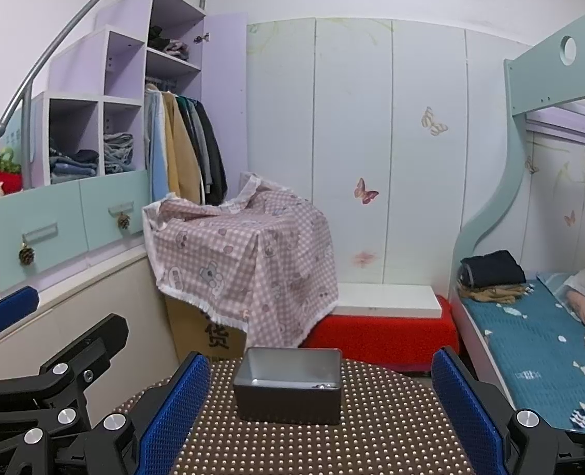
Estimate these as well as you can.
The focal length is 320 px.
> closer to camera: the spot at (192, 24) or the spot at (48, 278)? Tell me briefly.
Going with the spot at (48, 278).
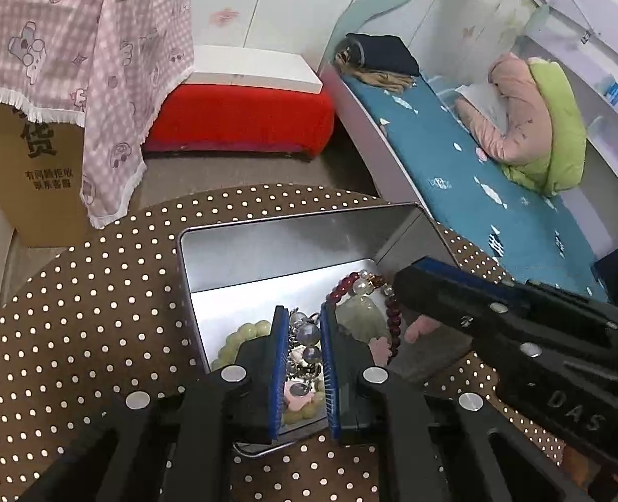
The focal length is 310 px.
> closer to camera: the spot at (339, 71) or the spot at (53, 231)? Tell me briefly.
Going with the spot at (53, 231).
